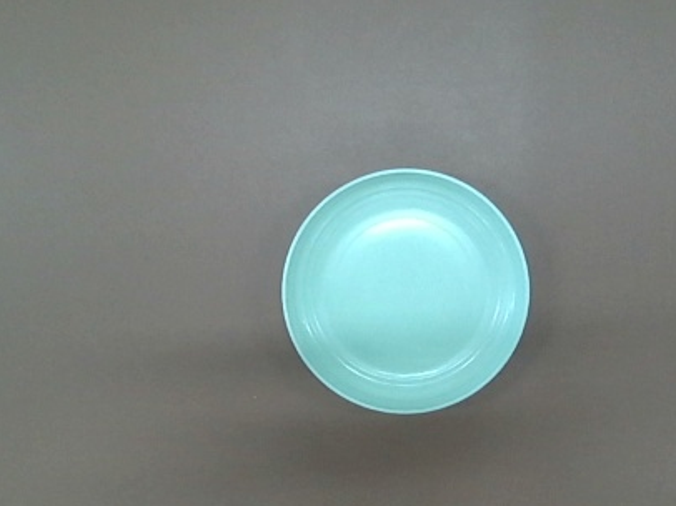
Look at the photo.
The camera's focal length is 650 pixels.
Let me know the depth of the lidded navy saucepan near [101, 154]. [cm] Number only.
Lidded navy saucepan not found
